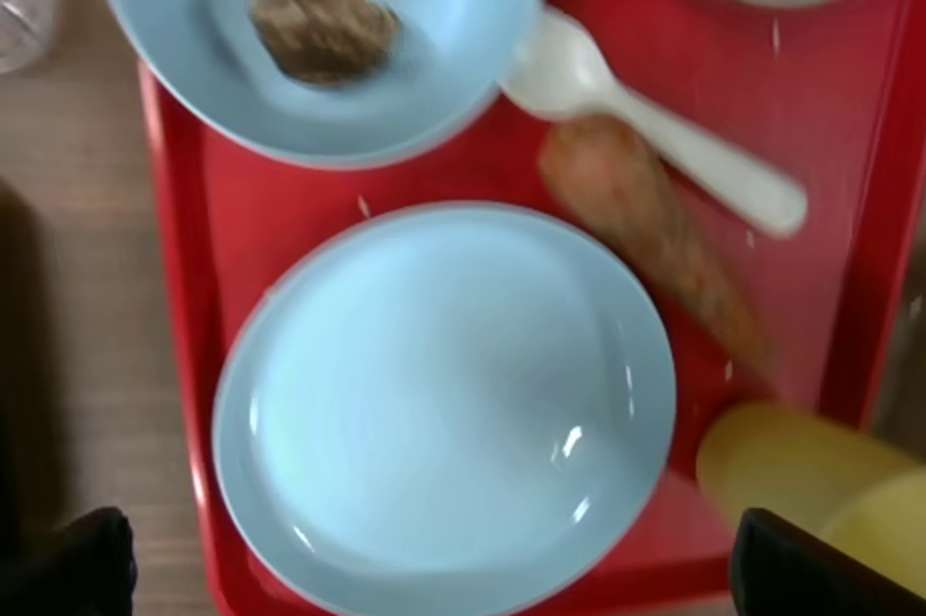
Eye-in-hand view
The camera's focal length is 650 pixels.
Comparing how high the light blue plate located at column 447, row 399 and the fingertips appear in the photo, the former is higher.
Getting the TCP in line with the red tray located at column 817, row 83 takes 0.15 m to the right and 0.04 m up.
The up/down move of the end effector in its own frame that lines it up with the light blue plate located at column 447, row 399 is 0.08 m down.
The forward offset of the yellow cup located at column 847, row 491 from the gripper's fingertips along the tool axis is 0.10 m.
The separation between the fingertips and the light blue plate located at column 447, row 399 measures 0.17 m.
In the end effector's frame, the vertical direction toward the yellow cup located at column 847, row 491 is down.
